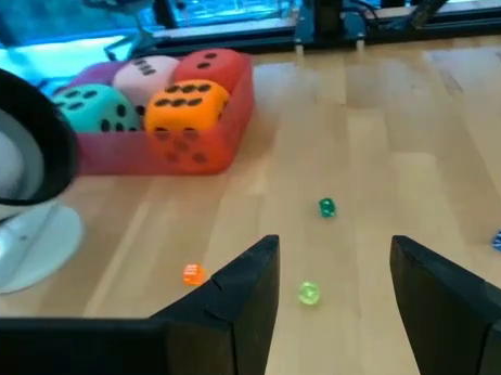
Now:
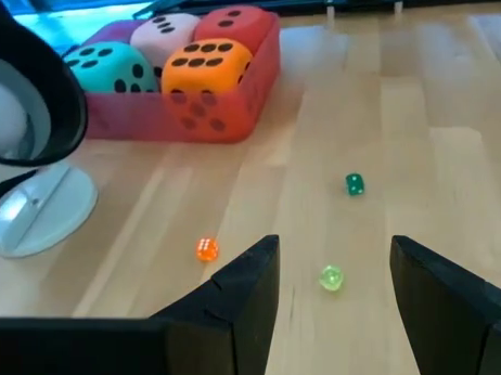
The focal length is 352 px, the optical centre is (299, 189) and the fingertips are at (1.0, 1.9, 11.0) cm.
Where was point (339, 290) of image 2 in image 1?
[317, 303]
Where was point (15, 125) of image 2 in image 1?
[13, 168]
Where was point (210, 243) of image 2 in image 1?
[197, 268]
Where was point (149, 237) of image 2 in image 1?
[137, 267]
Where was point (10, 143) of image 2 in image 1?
[7, 185]
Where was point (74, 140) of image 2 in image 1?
[66, 178]
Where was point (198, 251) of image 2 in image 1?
[186, 277]
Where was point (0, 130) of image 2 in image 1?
out of view
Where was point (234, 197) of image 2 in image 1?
[218, 225]
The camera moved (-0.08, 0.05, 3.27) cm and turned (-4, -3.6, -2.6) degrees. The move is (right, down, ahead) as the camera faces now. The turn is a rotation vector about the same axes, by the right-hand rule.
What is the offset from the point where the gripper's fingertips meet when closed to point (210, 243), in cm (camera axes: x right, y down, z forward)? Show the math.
Match in image 1: (197, 268)
Lens distortion: small
With the camera's turn undone = (197, 268) rotated by (4, 3.6, 2.6) degrees = (219, 237)
Parallax in x = 219 - 210 = 9 px, too small to triangulate
Depth ≈ 28.9 cm
Right of the camera = (x - centre x) * depth / focal length = (210 - 299) * 28.9 / 352 = -7.3 cm
Down from the camera = (y - centre y) * depth / focal length = (243 - 189) * 28.9 / 352 = 4.4 cm
From the fingertips = (right, down, depth) - fingertips = (-7.3, 4.4, 28.9) - (1.0, 1.9, 11.0) = (-8.3, 2.5, 17.9) cm
Would the fingertips close on that exact spot? no
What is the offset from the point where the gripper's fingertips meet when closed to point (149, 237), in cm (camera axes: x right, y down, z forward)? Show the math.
Match in image 1: (137, 267)
Lens distortion: small
With the camera's turn undone = (137, 267) rotated by (4, 3.6, 2.6) degrees = (162, 233)
Parallax in x = 162 - 149 = 13 px
Pixels from centre = 162 - 299 = -137 px
Depth = (focal length * move right - pixels from centre * move ahead) / parallax = (352 * (-0.08) - (-137) * 3.27) / 13 = (-28.16 - (-447.99)) / 13 = 419.83 / 13 = 32.3 cm
Right of the camera ≈ -13.9 cm
Down from the camera ≈ 4.5 cm
From the fingertips = (right, down, depth) - fingertips = (-13.9, 4.5, 32.3) - (1.0, 1.9, 11.0) = (-14.9, 2.6, 21.3) cm
Would the fingertips close on that exact spot? no
